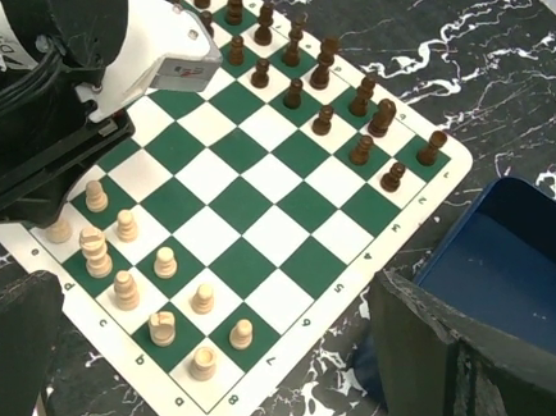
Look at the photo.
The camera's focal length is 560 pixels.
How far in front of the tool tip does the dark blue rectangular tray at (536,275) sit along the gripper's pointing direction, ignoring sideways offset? 0.156 m.
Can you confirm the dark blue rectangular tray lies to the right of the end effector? Yes
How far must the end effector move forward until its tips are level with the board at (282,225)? Roughly 0.188 m.
